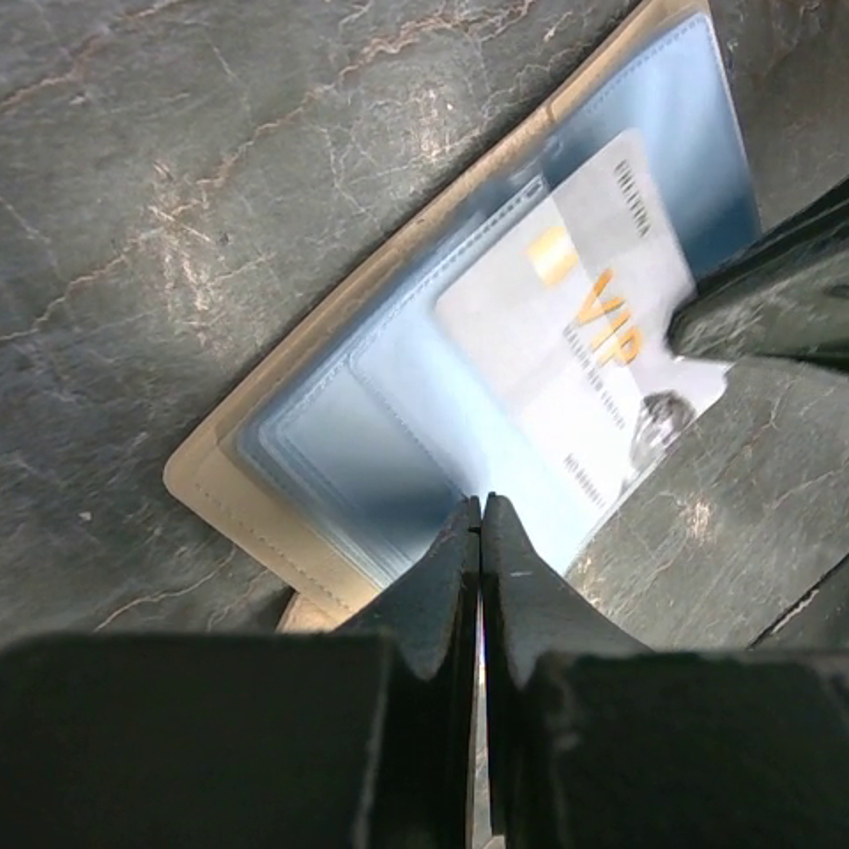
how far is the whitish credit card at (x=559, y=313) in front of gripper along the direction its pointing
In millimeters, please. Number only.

34

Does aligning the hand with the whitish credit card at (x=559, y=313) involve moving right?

yes

